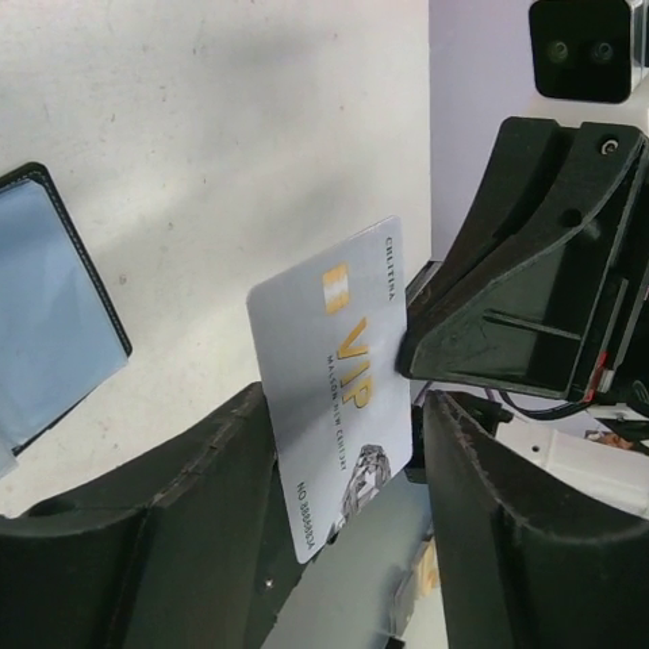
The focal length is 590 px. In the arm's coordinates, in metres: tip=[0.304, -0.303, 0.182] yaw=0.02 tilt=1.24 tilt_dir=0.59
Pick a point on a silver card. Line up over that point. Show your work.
Silver card: at (335, 357)
Spot straight below the gripper: (328, 394)
Offset right in the image ~ 0.002 m
Offset up in the image ~ 0.010 m
Image right, in the arm's axes = (cos(yaw), sin(yaw)) = (cos(0.02), sin(0.02)) = (1.000, 0.020)
Image up, in the arm's axes = (-sin(yaw), cos(yaw)) = (-0.020, 1.000)
Move = offset right * image right + offset up * image up = 0.002 * (1.000, 0.020) + 0.010 * (-0.020, 1.000) = (0.002, 0.010) m
Goal = tip + move = (0.304, -0.303) + (0.002, 0.010) = (0.306, -0.293) m
Length of the move = sqrt(0.002**2 + 0.010**2) = 0.010 m
Lined up already (within 0.02 m)? 0.010 < 0.02, so yes
